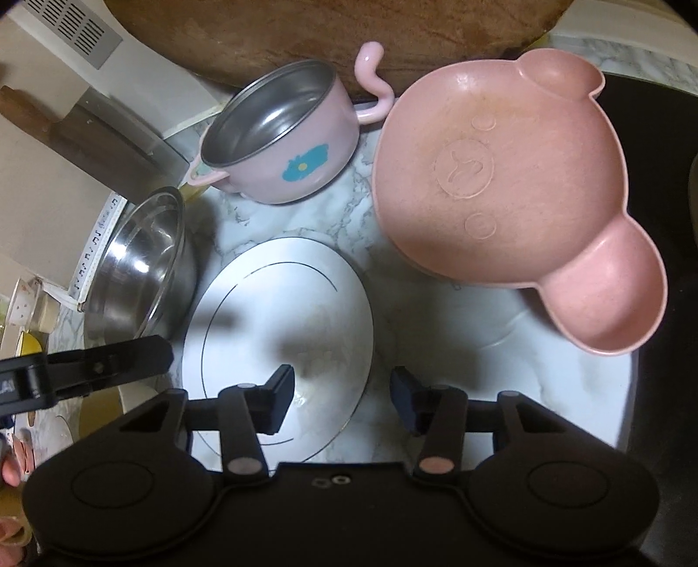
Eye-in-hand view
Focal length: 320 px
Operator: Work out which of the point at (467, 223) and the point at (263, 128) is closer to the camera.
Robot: the point at (467, 223)
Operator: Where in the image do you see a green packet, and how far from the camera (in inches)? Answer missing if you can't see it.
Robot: missing
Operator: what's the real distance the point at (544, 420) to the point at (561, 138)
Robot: about 8 inches
